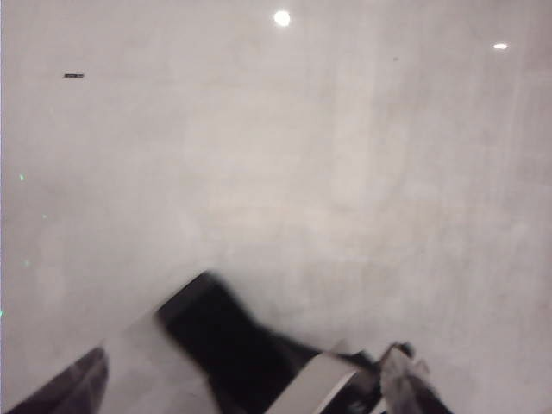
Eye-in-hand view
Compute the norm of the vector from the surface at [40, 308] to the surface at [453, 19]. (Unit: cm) 37 centimeters
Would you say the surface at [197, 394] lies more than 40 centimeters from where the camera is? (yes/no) no
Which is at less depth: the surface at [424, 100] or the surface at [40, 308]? the surface at [40, 308]
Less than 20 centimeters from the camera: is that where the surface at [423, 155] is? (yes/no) no
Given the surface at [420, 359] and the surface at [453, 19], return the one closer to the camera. the surface at [453, 19]
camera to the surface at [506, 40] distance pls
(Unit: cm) 35 centimeters
